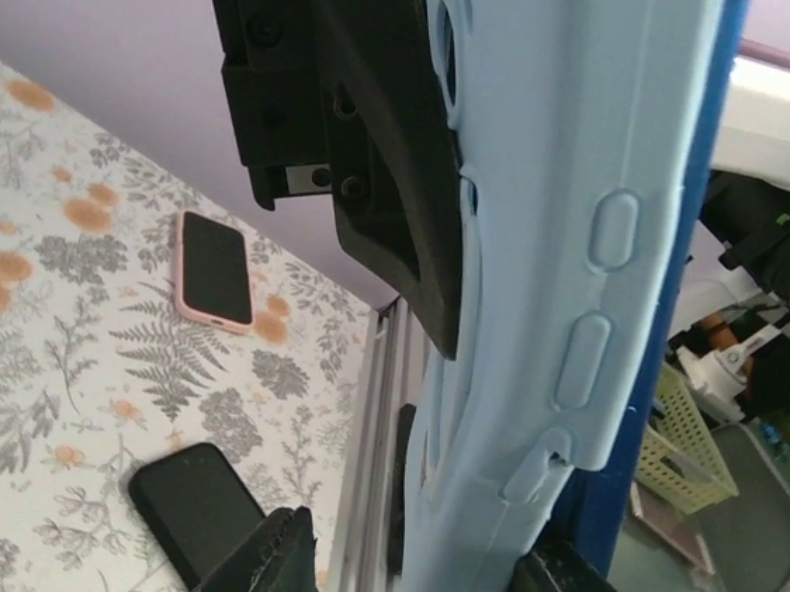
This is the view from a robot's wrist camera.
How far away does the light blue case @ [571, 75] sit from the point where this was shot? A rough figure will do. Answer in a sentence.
It's about 6 centimeters away.
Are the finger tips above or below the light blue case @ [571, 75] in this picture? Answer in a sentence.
The finger tips appear below the light blue case @ [571, 75] in the picture.
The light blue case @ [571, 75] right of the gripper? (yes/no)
Yes
